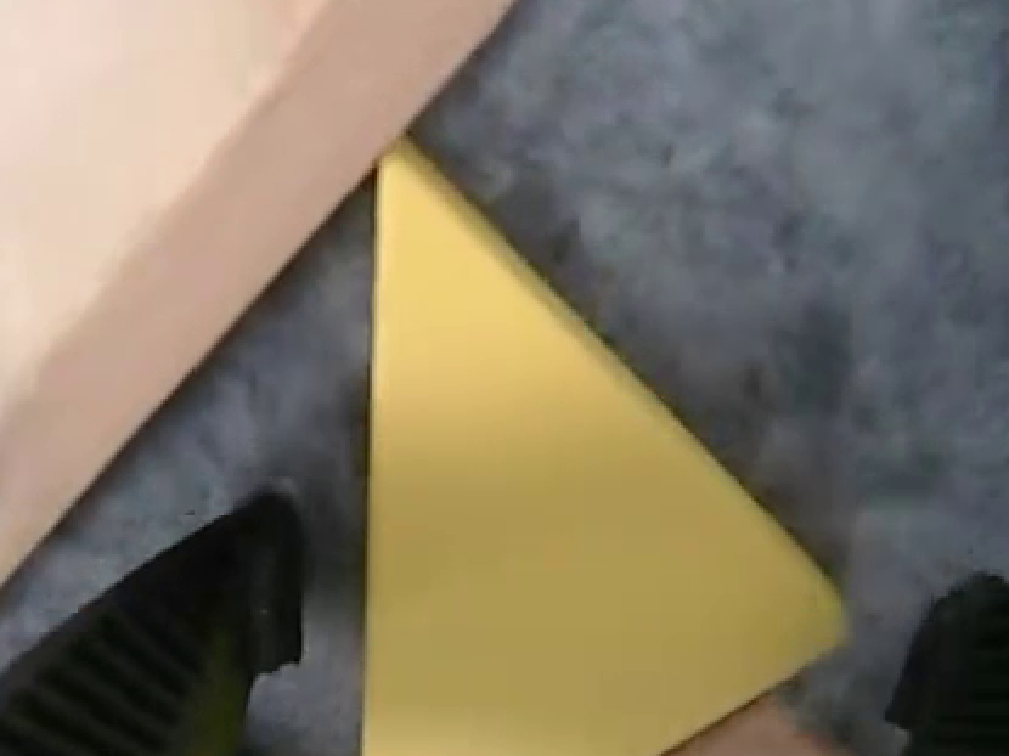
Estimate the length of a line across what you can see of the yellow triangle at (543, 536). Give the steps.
Actual size ≈ 4.3 cm
Endpoints: (365, 533), (795, 542)
Size in pixels = √((795 - 365)² + (542 - 533)²) = 430 px
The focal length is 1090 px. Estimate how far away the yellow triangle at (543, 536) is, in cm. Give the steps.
Distance from the camera = focal length × actual size / size in pixels = 1090 × 4.3 / 430 = 10.9 cm
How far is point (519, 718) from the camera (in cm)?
11.7
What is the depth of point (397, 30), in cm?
8.6
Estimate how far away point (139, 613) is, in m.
0.101
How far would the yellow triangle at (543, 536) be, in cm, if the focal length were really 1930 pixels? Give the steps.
Distance from the camera = focal length × actual size / size in pixels = 1930 × 4.3 / 430 = 19.3 cm
